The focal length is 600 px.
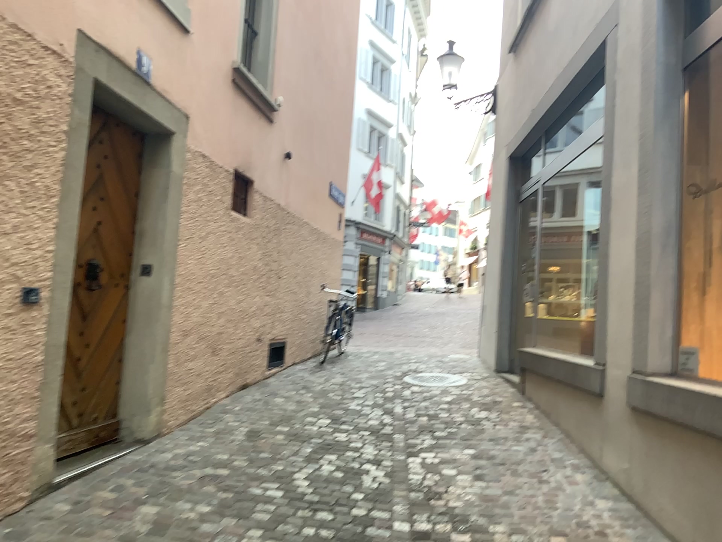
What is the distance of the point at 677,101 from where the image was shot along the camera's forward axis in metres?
3.42

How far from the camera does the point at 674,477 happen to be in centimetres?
287

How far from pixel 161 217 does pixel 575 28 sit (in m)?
3.46

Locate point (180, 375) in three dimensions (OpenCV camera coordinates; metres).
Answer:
(-1.31, 0.78, 4.50)

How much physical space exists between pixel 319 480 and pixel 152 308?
1.63 meters

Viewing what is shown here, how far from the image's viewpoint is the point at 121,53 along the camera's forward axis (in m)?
3.51

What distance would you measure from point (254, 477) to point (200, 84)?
291 cm

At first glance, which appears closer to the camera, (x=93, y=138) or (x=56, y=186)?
(x=56, y=186)

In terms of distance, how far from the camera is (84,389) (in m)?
3.65

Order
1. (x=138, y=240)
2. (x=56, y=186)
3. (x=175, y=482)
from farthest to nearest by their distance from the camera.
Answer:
1. (x=138, y=240)
2. (x=175, y=482)
3. (x=56, y=186)

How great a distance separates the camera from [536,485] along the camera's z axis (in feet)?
11.8

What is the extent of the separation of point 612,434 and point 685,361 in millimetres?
666

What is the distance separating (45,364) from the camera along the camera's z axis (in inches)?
115

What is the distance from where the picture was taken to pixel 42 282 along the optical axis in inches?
114

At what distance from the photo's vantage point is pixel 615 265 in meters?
3.68

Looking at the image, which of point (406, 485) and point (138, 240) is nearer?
point (406, 485)

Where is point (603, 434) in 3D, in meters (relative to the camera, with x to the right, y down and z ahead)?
(1.54, 1.02, 3.74)

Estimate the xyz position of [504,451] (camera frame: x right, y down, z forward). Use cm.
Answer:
(105, 126, 422)

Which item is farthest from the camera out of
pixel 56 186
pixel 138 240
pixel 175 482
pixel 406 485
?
pixel 138 240

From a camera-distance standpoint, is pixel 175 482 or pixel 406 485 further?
pixel 406 485

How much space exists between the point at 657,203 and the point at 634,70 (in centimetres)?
84

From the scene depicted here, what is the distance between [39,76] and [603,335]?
3533 millimetres

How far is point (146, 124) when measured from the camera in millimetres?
4109
